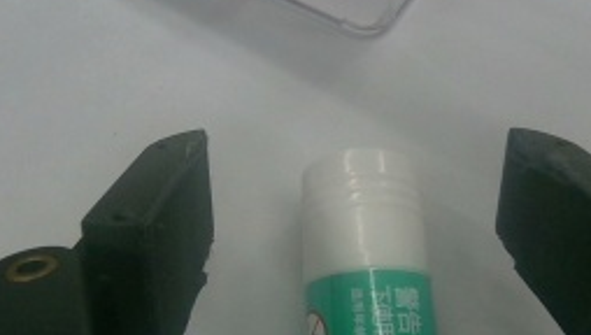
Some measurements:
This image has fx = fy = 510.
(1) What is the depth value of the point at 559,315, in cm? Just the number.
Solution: 8.0
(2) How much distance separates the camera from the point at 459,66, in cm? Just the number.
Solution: 14.2
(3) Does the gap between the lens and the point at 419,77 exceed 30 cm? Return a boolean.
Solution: False
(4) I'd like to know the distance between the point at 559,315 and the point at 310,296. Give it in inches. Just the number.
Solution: 1.7
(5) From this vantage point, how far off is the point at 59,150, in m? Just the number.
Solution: 0.140
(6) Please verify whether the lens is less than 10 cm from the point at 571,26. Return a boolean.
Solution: False
